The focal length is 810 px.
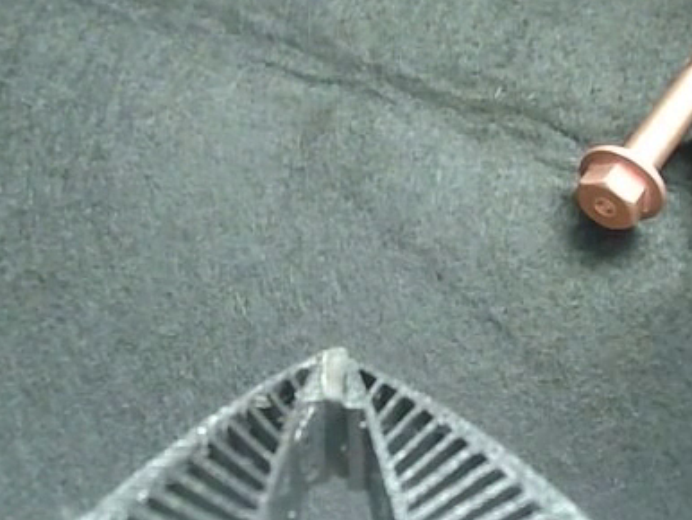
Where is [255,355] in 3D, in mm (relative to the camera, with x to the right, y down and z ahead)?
(-27, 28, 244)

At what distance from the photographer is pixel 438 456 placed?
0.107 metres

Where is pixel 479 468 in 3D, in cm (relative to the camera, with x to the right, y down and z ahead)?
(1.7, 2.7, 10.4)

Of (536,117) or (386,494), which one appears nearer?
(386,494)

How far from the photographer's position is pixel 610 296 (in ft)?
0.820

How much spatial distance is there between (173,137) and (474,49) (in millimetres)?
109

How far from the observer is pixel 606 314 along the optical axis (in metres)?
0.247

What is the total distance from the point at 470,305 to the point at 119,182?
12.0 centimetres

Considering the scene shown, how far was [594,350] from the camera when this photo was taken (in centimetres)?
24.4

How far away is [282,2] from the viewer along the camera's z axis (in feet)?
0.949

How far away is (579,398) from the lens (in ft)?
0.781

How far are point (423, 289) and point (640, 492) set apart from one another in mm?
87

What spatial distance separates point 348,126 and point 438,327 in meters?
0.074

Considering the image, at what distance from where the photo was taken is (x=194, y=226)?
0.852 feet

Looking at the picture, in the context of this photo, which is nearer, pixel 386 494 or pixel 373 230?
pixel 386 494

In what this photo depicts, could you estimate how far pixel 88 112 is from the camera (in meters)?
0.281

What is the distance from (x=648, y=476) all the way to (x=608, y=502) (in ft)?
0.047

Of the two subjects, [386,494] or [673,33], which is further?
[673,33]

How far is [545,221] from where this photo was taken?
0.260 meters

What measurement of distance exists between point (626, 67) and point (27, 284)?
212 mm

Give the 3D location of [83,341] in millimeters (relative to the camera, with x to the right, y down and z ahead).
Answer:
(-77, 24, 250)
